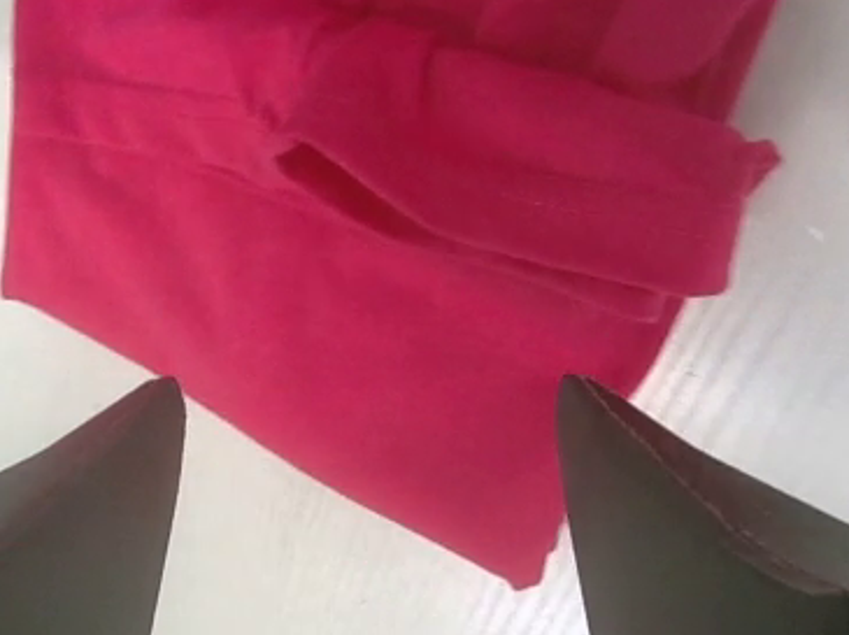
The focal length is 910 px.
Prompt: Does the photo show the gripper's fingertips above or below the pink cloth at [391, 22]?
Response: In the photo, the gripper's fingertips are below the pink cloth at [391, 22].

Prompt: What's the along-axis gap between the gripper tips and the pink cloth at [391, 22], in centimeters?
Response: About 11.2 centimeters along the axis.

